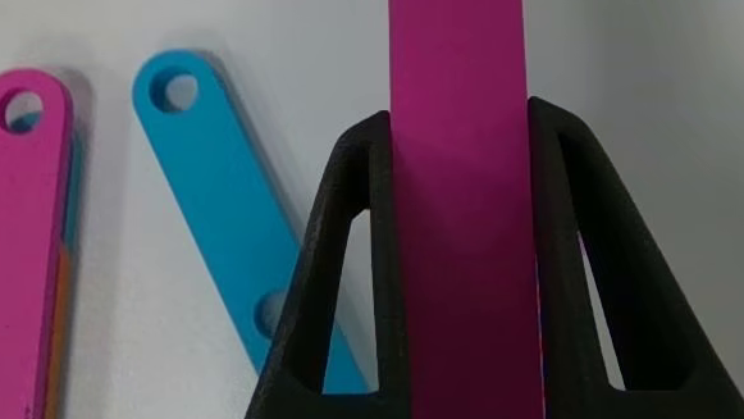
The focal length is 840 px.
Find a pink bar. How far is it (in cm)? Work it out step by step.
Location: (466, 124)
Edge pixels: (392, 138), (529, 130)
Apparent size = √((529 − 392)² + (138 − 130)²) = 137 px
Real size ≈ 2.0 cm
Distance = focal length × real size ÷ apparent size = 840 × 2.0 ÷ 137 = 12.3 cm
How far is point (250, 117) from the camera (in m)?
0.174
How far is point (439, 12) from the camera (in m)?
0.128
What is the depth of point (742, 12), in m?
0.170
